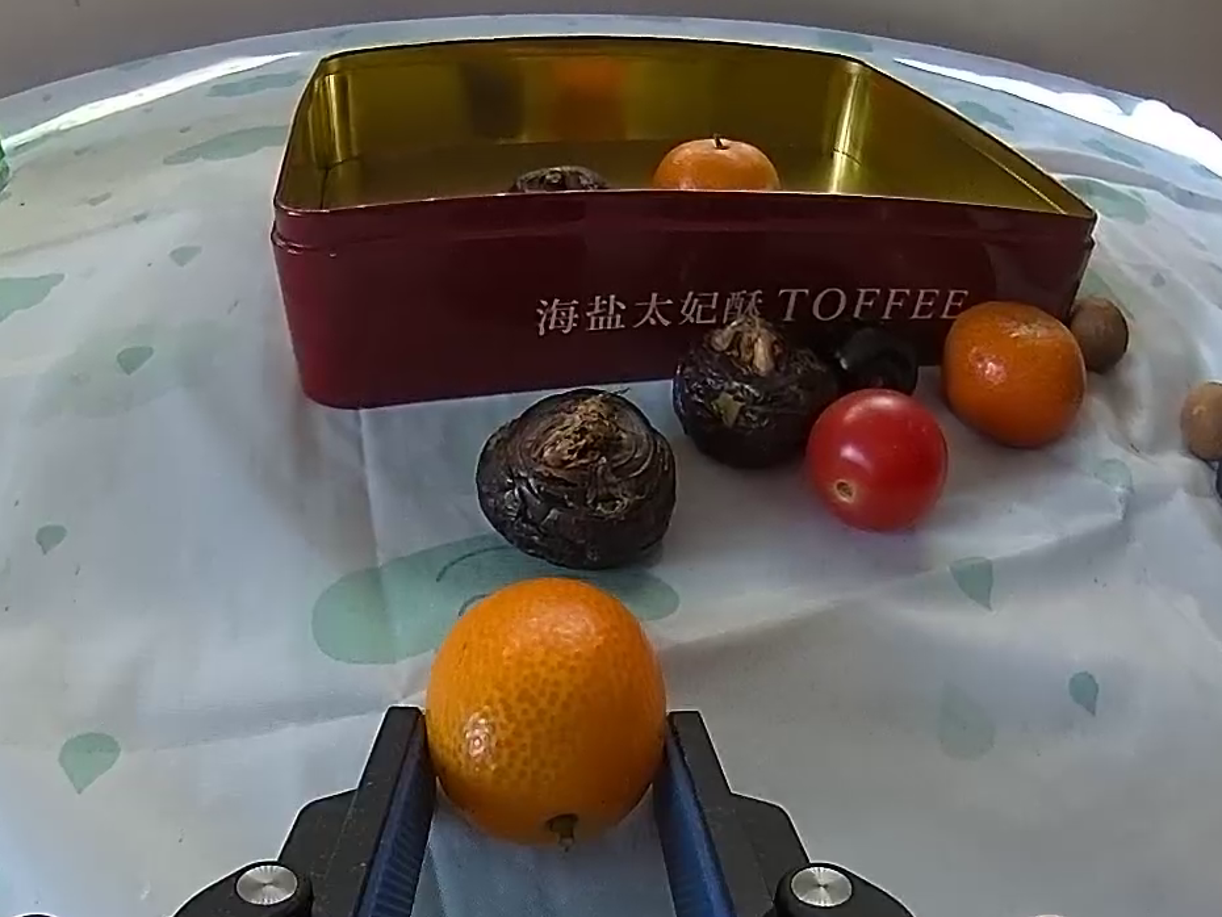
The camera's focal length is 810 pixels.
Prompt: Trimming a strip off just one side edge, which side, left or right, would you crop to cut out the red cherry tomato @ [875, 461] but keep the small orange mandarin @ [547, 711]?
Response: right

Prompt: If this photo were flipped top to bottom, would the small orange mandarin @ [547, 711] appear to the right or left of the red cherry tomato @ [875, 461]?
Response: left

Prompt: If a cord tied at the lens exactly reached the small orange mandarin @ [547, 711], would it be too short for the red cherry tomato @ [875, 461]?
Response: yes

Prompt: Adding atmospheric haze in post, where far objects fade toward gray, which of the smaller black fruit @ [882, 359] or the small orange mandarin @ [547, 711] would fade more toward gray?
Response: the smaller black fruit

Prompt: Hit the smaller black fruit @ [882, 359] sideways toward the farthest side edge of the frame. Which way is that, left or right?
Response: left

